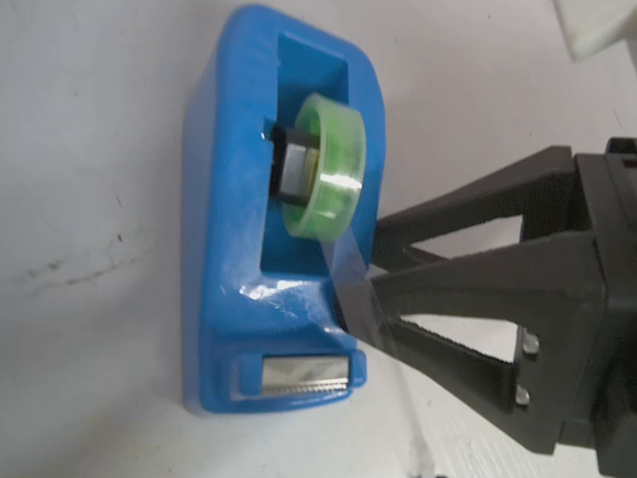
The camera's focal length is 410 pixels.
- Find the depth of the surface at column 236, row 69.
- 12.0cm
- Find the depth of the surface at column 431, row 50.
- 23.0cm
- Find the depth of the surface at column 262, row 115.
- 12.2cm
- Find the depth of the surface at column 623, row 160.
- 12.1cm
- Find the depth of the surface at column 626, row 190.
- 10.8cm
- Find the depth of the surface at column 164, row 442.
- 13.9cm
